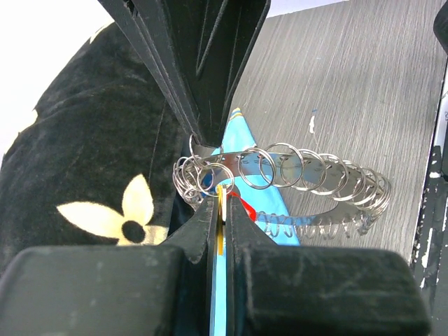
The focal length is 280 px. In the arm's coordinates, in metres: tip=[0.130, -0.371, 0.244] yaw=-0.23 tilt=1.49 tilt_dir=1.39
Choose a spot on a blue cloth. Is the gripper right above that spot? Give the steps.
Blue cloth: at (267, 199)
Spot straight below the gripper: (318, 282)
Error right in the image: about -0.048 m
Error up in the image: about 0.112 m
Image right, in the arm's axes = (cos(yaw), sin(yaw)) = (cos(-0.23), sin(-0.23)) = (0.974, -0.228)
Image up, in the arm's axes = (-sin(yaw), cos(yaw)) = (0.228, 0.974)
Move = error right * image right + error up * image up = -0.048 * (0.974, -0.228) + 0.112 * (0.228, 0.974) = (-0.021, 0.120) m
Goal = tip + move = (0.130, -0.371) + (-0.021, 0.120) = (0.109, -0.251) m
Length of the move = sqrt((-0.021)^2 + 0.120^2) = 0.122 m
Lined up (within 0.02 m)? 0.122 >= 0.02, so no
